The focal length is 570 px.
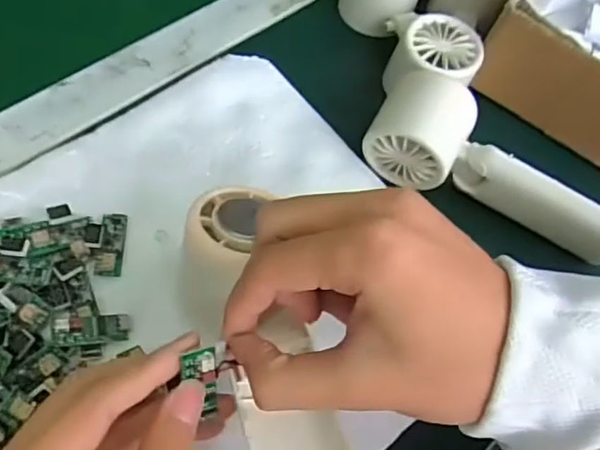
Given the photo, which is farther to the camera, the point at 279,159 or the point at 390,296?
the point at 279,159

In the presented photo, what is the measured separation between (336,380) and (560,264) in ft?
0.775

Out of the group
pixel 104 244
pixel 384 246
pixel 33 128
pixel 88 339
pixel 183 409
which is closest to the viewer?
pixel 384 246

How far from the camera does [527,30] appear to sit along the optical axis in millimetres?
359

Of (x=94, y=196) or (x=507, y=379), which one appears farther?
(x=94, y=196)

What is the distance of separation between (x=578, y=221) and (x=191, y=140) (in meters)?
0.240

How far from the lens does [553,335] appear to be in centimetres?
20.1

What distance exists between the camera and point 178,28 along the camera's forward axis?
15.87 inches

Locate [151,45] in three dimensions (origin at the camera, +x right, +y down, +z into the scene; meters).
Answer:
(-0.107, -0.128, 0.395)

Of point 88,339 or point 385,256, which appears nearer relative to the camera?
point 385,256

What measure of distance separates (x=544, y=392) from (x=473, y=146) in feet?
0.625

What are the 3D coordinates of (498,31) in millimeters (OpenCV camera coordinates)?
(127, -125, 371)

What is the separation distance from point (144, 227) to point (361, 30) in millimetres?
228

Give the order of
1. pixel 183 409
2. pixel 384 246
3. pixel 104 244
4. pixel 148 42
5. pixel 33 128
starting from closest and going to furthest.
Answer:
pixel 384 246 < pixel 183 409 < pixel 104 244 < pixel 33 128 < pixel 148 42

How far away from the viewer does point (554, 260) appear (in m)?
0.380

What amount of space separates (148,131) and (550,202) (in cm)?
24.9

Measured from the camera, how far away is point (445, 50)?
37.8 centimetres

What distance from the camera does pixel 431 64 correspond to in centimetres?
37.2

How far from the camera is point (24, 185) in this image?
1.062 ft

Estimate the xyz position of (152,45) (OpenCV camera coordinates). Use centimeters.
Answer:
(-10.6, -12.8, 39.5)

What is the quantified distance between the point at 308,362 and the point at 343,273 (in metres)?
0.037

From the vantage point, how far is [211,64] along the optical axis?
382 millimetres

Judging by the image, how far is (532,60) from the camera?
1.229 ft
